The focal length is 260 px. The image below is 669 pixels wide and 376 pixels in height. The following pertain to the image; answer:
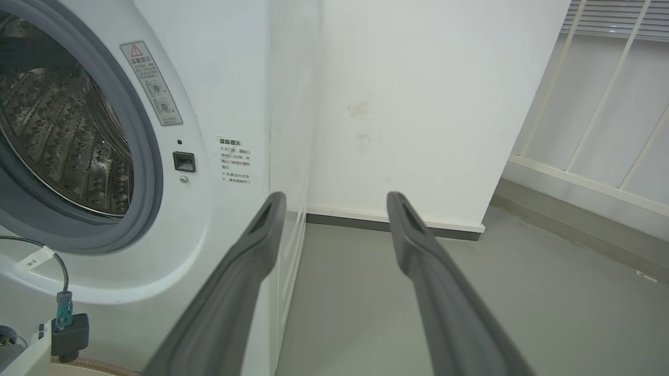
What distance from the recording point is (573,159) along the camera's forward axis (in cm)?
117.8

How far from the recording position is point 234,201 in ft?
0.933

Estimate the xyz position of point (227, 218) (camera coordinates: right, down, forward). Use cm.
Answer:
(-12.1, 3.7, 29.5)

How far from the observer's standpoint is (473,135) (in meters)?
0.869

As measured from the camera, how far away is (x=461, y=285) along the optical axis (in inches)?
2.69

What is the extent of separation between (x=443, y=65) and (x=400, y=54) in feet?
0.446

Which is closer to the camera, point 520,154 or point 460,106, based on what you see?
point 460,106

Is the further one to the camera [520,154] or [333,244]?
[520,154]

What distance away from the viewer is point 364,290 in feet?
2.539

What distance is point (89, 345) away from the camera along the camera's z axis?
0.445 m

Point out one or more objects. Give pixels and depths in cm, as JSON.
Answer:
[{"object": "white wall", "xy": [407, 104], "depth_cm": 84.1}, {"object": "perforated steel drum", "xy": [62, 141], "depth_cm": 55.9}, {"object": "grey gasket", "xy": [149, 178], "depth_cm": 29.6}]

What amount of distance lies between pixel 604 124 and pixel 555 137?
0.188 metres

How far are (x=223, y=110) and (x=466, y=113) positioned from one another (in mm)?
825

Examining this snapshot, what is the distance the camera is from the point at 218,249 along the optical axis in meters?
0.317

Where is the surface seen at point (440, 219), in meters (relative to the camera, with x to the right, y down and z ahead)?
(0.429, 0.136, 1.023)

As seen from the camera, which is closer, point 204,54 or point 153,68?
point 204,54

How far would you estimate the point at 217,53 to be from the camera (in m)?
0.219

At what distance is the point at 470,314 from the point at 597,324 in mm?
1091
